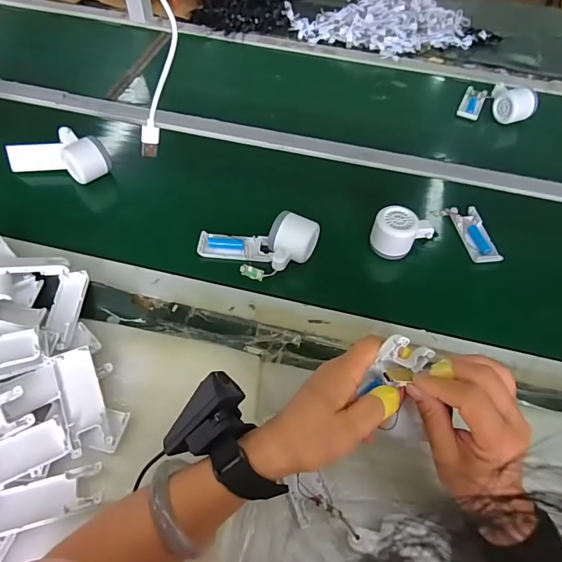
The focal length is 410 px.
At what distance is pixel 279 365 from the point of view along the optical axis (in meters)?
0.475

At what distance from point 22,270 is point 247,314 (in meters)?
0.276

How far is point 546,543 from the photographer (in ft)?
1.036

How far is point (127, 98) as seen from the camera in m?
0.841

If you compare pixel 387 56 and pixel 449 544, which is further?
pixel 387 56

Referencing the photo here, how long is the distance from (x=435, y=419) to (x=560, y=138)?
2.792ft

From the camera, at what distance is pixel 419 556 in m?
0.350

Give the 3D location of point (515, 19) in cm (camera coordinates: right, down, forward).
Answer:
(57.6, -64.3, 101.8)

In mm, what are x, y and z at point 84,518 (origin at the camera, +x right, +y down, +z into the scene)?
(-172, 208, 363)

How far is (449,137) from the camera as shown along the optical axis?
84.6 cm

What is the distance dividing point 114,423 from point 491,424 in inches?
13.24

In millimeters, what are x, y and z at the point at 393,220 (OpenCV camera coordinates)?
(151, -81, 558)

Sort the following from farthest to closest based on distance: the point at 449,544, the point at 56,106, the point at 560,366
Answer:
the point at 56,106, the point at 560,366, the point at 449,544

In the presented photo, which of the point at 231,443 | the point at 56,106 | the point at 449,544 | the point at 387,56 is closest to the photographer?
the point at 231,443

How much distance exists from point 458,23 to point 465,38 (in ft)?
0.205

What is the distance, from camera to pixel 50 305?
1.638 feet

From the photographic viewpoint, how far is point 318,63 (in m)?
0.871

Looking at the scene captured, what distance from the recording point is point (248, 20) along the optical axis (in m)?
0.965

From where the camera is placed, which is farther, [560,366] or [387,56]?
[387,56]

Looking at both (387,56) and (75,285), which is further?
(387,56)

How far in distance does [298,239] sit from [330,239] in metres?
0.316

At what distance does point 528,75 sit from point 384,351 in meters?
0.876

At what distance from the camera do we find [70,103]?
2.536 feet
